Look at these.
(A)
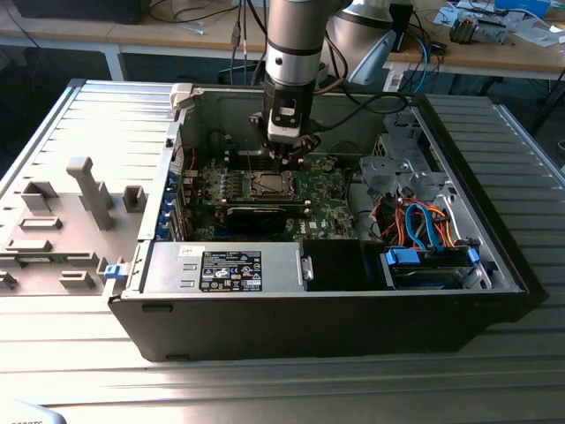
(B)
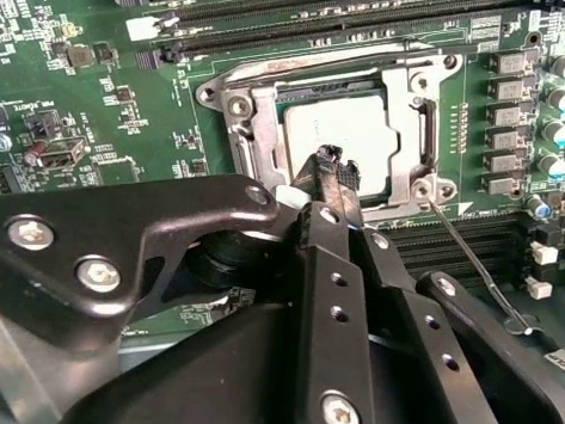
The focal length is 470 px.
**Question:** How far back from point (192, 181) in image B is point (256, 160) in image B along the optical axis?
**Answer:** 0.084 meters

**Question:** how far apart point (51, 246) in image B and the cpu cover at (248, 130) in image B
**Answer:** 0.125 meters

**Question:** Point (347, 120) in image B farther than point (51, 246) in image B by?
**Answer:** 0.111 meters

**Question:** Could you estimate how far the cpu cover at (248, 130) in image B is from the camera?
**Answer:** 0.189 meters

